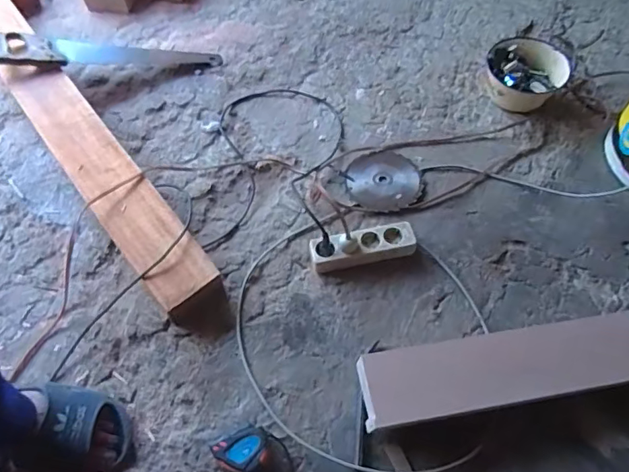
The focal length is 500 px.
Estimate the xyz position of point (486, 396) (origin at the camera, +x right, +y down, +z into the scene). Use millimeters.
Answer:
(270, 252, 780)

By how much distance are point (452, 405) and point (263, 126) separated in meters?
0.727

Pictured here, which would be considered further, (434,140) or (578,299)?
(434,140)

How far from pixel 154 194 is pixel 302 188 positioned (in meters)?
0.303

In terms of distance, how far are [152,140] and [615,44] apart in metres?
1.201

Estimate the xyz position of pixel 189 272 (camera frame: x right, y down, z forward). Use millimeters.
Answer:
(-225, 66, 888)

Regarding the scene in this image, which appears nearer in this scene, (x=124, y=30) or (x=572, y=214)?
(x=572, y=214)

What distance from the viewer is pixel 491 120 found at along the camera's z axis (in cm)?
116.0

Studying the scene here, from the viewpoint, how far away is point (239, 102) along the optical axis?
1201 mm

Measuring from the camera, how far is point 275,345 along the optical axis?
889mm

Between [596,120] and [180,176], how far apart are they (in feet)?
3.164

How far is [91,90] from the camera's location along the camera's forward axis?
46.34 inches

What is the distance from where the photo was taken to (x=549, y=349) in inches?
31.99

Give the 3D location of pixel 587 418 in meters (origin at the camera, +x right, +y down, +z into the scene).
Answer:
(0.454, 0.304, 0.828)

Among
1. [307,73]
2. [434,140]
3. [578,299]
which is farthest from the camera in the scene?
[307,73]

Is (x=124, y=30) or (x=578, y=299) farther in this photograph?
(x=124, y=30)

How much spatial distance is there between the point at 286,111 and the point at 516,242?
593 millimetres

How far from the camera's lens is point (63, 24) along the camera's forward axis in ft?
4.262

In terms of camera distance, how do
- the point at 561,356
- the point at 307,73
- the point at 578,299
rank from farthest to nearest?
the point at 307,73 → the point at 578,299 → the point at 561,356

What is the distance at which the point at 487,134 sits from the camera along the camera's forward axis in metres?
1.143

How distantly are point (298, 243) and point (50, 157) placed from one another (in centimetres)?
59.6

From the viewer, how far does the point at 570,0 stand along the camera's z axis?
1395mm

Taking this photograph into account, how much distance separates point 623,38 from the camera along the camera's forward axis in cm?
132.2
